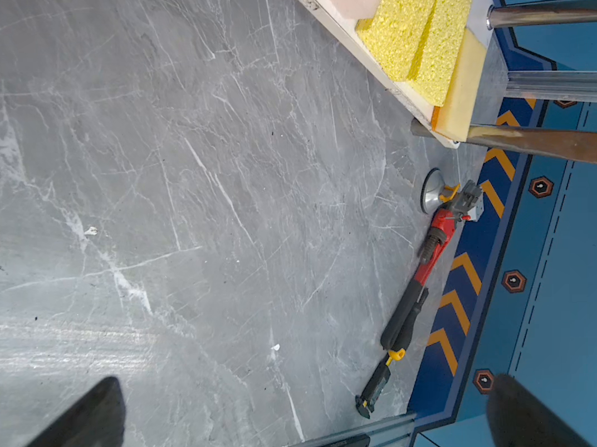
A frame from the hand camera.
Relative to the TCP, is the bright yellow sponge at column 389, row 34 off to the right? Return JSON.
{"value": true}
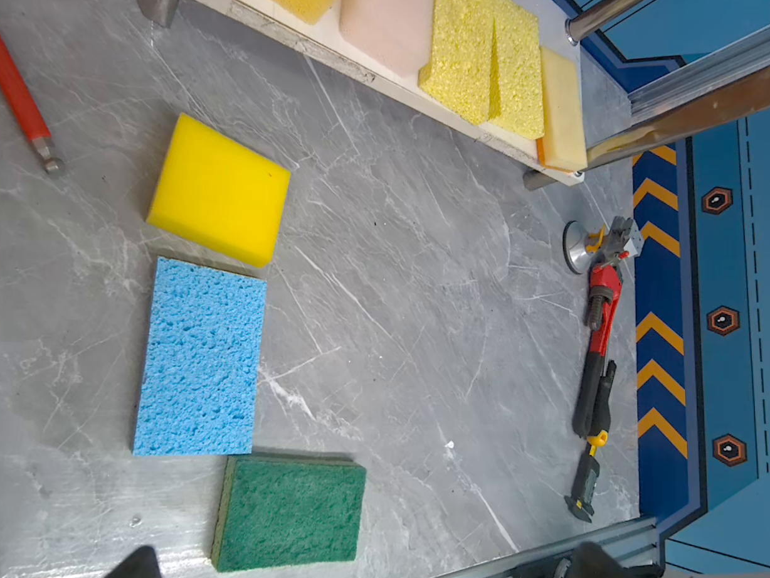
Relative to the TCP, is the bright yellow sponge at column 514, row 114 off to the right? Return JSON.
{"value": true}
